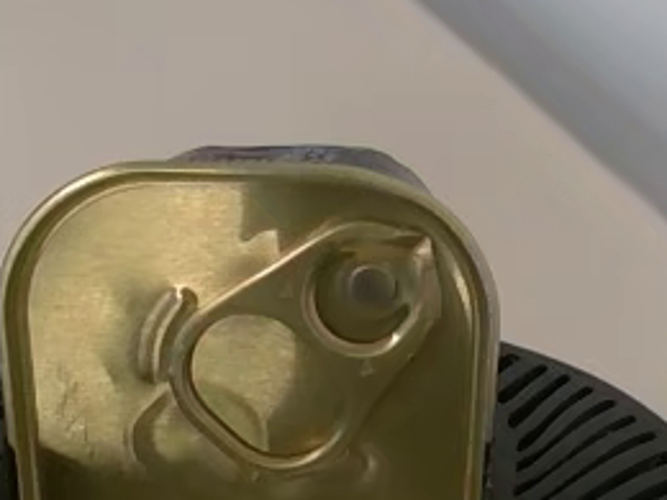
- Say whether the spot at pixel (211, 39) sits closer to the lens than the spot at pixel (460, 337) does.
- No
- Can you see whether the spot at pixel (447, 37) or the spot at pixel (370, 352) is farther from the camera? Answer in a sentence.
- Comparing the spot at pixel (447, 37) with the spot at pixel (370, 352), the object at greater depth is the spot at pixel (447, 37).
- distance from camera to the spot at pixel (563, 73), in cm? Answer in a sentence.
- From the viewpoint of this photo, the spot at pixel (563, 73) is 48.4 centimeters away.
- So how far is the spot at pixel (365, 298) from the spot at pixel (370, 352), in cm? Answer in a sentence.
- The vector from the spot at pixel (365, 298) to the spot at pixel (370, 352) has a length of 0.5 centimeters.
- Camera-to-spot at pixel (450, 52) range, in cm? Answer in a sentence.
- The estimated depth of the spot at pixel (450, 52) from the camera is 46.0 centimeters.
- distance from camera to the spot at pixel (365, 298), in cm? Answer in a sentence.
- From where the picture was taken, the spot at pixel (365, 298) is about 9.8 centimeters away.
- The spot at pixel (450, 52) is how far from the spot at pixel (211, 39), in cm? Answer in a sentence.
- distance from the spot at pixel (211, 39) to the spot at pixel (450, 52) is roughly 10.6 centimeters
